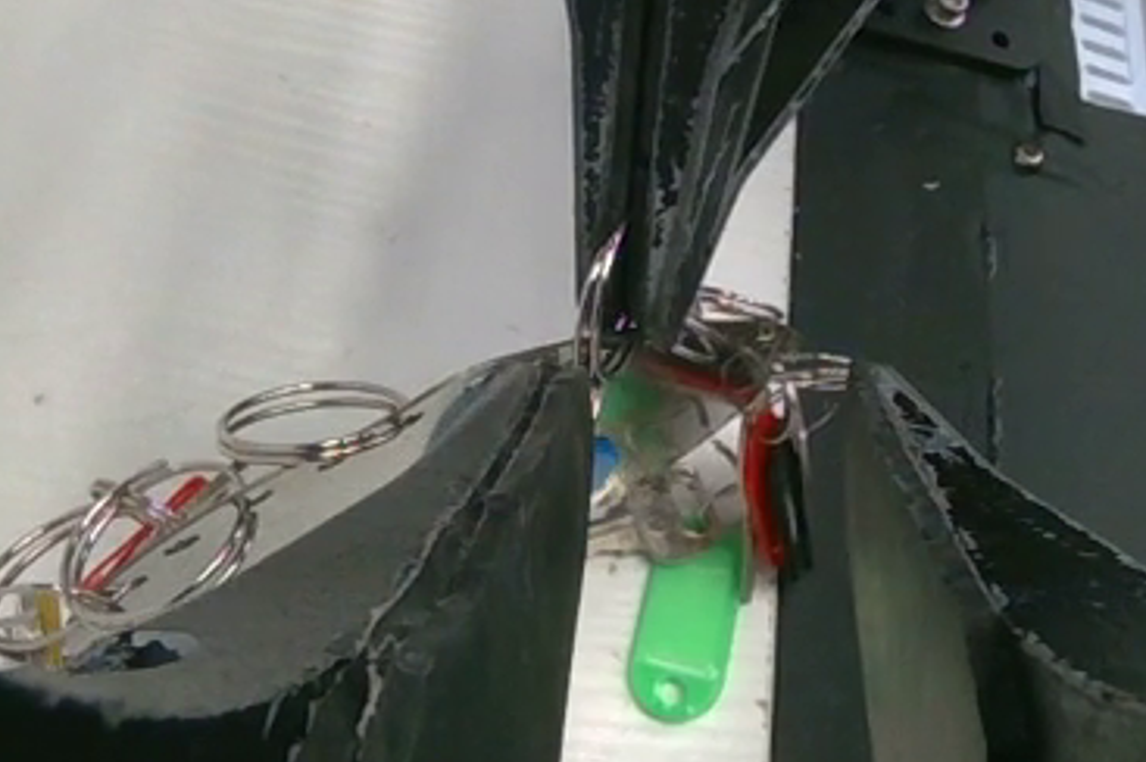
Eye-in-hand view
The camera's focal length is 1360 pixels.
Which of the green tag near 688,629 or the red tag near 763,485 survives longer if the picture is cropped upward from its bottom?
A: the red tag
B: the green tag
A: the red tag

A puck slides from the red tag near 763,485 horizontally toward the right border of the image. Will it go over the image's central vertical line?
A: yes
B: no
B: no

